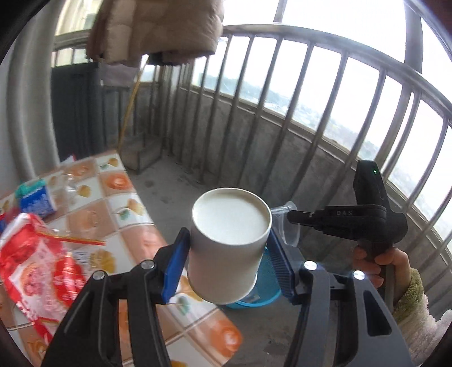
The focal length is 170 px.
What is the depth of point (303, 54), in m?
0.49
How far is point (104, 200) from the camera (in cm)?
29.4
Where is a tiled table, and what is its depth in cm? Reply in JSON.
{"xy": [133, 214], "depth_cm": 29.5}
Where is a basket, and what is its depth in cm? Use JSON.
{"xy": [265, 294], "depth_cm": 55.6}
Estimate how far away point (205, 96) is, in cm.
95.2
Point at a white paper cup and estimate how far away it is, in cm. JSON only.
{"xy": [229, 243], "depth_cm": 9.3}
